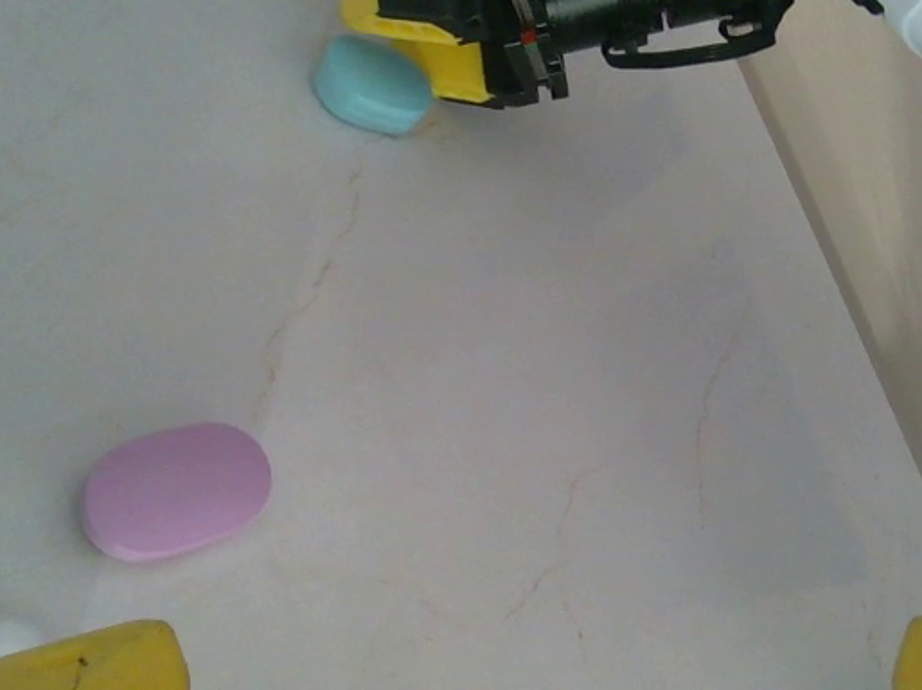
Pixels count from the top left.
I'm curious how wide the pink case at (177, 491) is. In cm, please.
About 4.2 cm
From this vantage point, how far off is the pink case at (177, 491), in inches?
About 9.1 in
